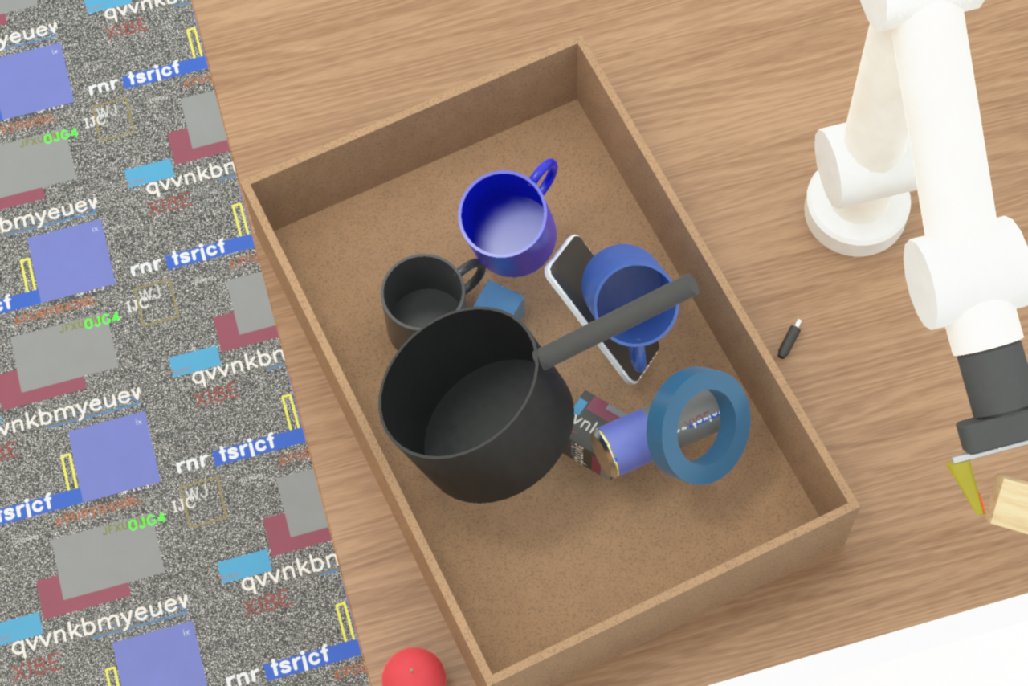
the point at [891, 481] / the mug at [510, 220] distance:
0.48 m
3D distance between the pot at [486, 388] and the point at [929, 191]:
0.49 m
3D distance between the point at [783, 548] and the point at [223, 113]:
0.82 m
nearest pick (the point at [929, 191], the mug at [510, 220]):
the point at [929, 191]
